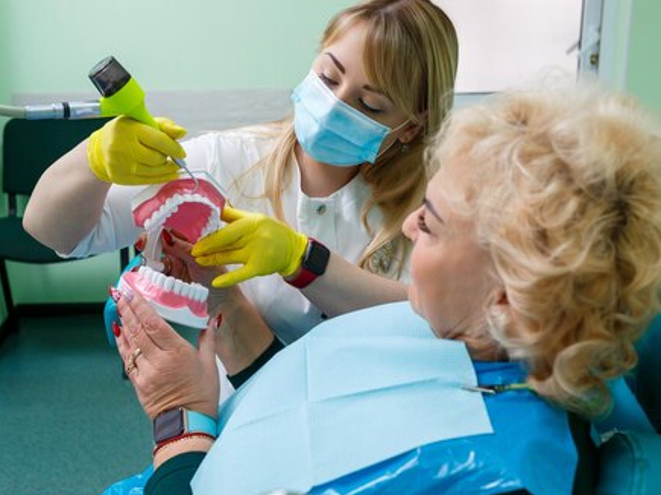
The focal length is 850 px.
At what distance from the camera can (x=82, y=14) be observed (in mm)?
3521

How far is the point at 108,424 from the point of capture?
2982 millimetres

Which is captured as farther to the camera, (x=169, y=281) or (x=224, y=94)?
(x=224, y=94)

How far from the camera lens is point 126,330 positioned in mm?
1241

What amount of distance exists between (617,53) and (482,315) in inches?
113

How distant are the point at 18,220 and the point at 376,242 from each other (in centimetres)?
222

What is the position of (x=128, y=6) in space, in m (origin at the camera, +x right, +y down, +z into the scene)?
(-0.84, -1.00, 3.52)

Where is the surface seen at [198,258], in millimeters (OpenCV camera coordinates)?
(-222, 19, 1424)

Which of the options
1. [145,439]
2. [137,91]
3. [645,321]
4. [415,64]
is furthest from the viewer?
[145,439]

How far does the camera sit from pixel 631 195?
3.16 feet

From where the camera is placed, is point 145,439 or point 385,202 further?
point 145,439

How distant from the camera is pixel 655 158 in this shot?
987 millimetres

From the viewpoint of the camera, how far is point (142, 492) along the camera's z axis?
1.32 metres

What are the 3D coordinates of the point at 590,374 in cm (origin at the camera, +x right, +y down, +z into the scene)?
(31, 15, 102)

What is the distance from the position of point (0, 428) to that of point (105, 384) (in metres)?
0.46

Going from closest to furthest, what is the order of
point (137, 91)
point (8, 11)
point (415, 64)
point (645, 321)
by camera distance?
point (645, 321), point (137, 91), point (415, 64), point (8, 11)

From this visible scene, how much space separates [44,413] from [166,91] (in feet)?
4.67

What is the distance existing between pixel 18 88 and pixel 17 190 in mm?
440

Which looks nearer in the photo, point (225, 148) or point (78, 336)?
point (225, 148)

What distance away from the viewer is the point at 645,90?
3571 mm

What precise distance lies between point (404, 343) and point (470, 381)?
0.37 ft

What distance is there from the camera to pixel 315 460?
40.2 inches

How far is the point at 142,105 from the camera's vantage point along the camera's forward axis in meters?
1.22
